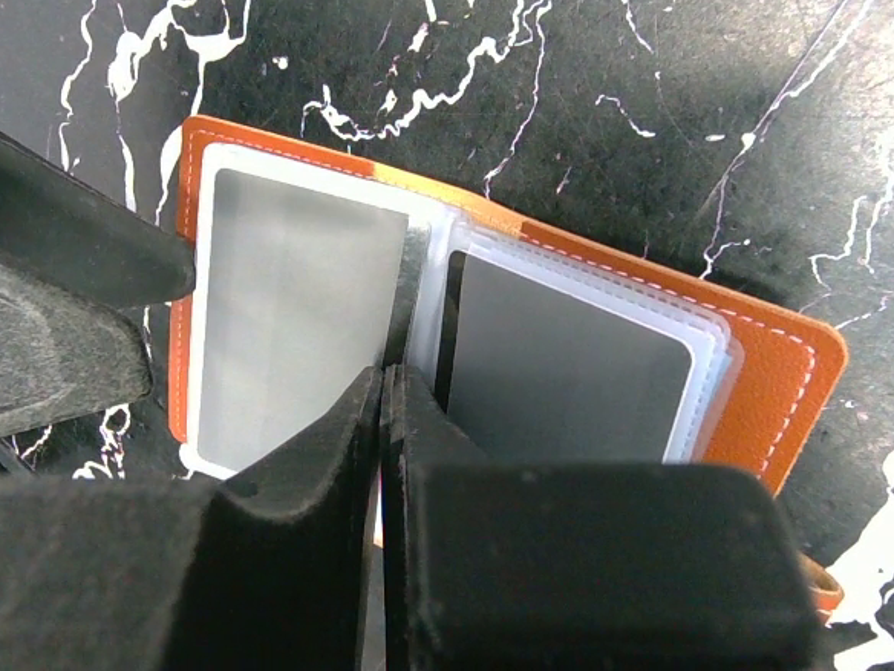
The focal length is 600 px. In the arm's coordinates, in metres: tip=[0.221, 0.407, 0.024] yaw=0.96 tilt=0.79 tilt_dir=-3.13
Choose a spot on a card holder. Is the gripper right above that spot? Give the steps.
Card holder: at (336, 276)
Where the gripper would land: (384, 376)
Error right in the image ≈ -0.011 m
Error up in the image ≈ 0.025 m
Image right, in the arm's axes = (cos(yaw), sin(yaw)) = (cos(0.96), sin(0.96)) = (0.574, 0.819)
Image up, in the arm's axes = (-sin(yaw), cos(yaw)) = (-0.819, 0.574)
Move = error right × image right + error up × image up = -0.011 × (0.574, 0.819) + 0.025 × (-0.819, 0.574) = (-0.027, 0.005) m
Goal = tip + move = (0.221, 0.407) + (-0.027, 0.005) = (0.194, 0.412) m
Distance to move = √((-0.027)² + 0.005²) = 0.027 m
Lined up (within 0.02 m)? 0.027 ≥ 0.02, so no
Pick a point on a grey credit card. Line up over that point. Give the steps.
Grey credit card: at (547, 376)
Where the gripper would land: (384, 376)
Error right in the image ≈ 0.042 m
Error up in the image ≈ 0.008 m
Image right, in the arm's axes = (cos(yaw), sin(yaw)) = (cos(0.96), sin(0.96)) = (0.574, 0.819)
Image up, in the arm's axes = (-sin(yaw), cos(yaw)) = (-0.819, 0.574)
Move = error right × image right + error up × image up = 0.042 × (0.574, 0.819) + 0.008 × (-0.819, 0.574) = (0.018, 0.039) m
Goal = tip + move = (0.221, 0.407) + (0.018, 0.039) = (0.239, 0.446) m
Distance to move = √(0.018² + 0.039²) = 0.043 m
Lined up to begin with (within 0.02 m)? 0.043 ≥ 0.02, so no
